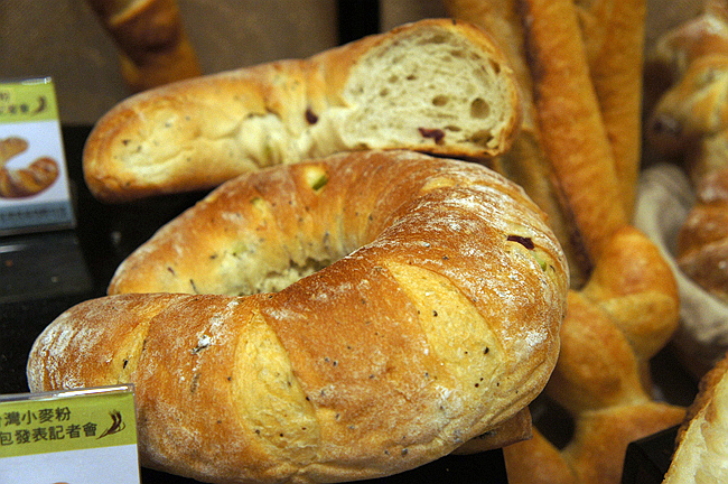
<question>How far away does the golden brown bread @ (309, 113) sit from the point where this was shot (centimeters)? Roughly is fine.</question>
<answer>47 centimeters</answer>
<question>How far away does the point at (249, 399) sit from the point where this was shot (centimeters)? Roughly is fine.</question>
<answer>31 centimeters</answer>
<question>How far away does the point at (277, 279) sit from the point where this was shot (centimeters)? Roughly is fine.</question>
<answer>42 centimeters</answer>
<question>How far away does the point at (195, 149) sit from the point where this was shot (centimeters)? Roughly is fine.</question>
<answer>45 centimeters</answer>
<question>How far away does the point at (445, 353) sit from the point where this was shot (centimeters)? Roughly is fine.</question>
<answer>31 centimeters</answer>
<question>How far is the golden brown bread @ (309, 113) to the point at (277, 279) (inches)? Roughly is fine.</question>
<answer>4 inches</answer>
